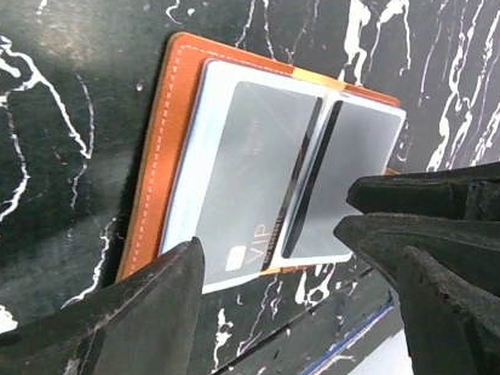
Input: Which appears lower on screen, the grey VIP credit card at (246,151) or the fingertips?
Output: the fingertips
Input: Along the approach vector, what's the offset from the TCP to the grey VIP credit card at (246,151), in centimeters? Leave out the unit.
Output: 4.7
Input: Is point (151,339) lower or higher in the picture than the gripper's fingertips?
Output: lower
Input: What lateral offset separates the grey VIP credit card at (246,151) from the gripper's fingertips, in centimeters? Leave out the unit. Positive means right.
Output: -2.0
